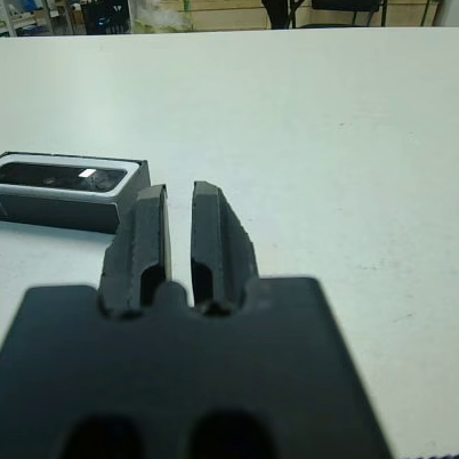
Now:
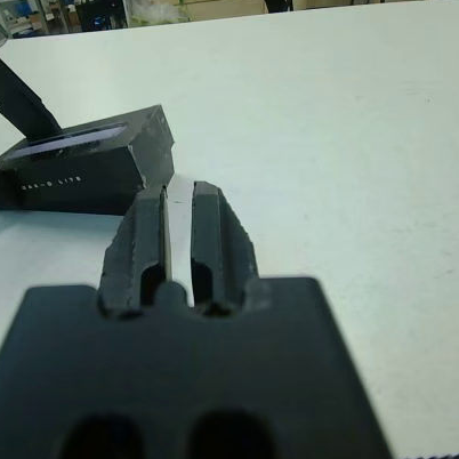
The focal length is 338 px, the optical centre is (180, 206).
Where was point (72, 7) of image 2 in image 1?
[77, 6]
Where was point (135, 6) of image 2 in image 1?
[139, 9]
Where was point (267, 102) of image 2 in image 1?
[264, 120]
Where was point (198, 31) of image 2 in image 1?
[200, 42]
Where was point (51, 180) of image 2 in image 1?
moved
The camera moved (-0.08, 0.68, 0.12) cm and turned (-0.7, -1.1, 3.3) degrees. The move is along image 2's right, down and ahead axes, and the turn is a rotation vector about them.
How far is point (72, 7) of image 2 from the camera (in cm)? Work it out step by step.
Same point in image 1: (77, 6)
Lens distortion: small
With the camera's turn undone = (77, 6) rotated by (0.7, 1.1, -3.3) degrees = (72, 8)
Parallax in y = 8 - 7 = 1 px, too small to triangulate
Depth ~ 350.7 cm
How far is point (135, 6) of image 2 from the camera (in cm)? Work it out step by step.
Same point in image 1: (139, 9)
Lens distortion: small
With the camera's turn undone = (139, 9) rotated by (0.7, 1.1, -3.3) degrees = (134, 6)
Parallax in x = 134 - 135 = -1 px, too small to triangulate
Depth ~ 233.7 cm
